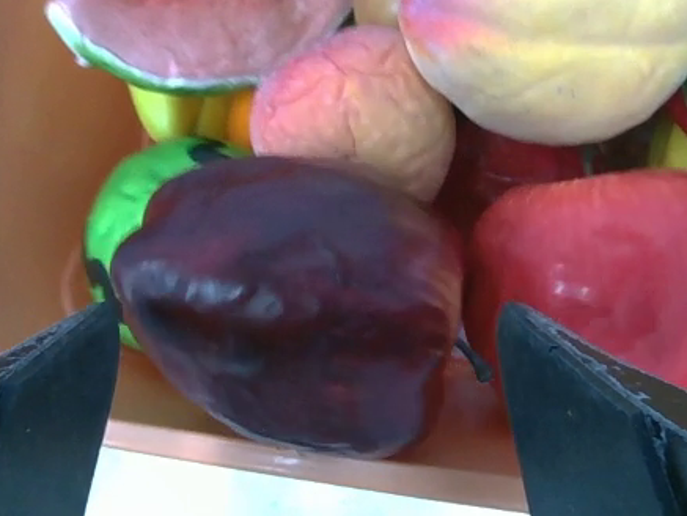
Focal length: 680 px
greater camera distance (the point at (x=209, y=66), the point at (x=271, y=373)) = The point at (x=209, y=66)
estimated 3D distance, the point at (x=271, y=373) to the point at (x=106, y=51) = 5 inches
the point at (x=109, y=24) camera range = 8 inches
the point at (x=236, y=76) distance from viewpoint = 9 inches
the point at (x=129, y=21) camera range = 9 inches
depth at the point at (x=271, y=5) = 10 inches
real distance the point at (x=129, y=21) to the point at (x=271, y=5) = 2 inches
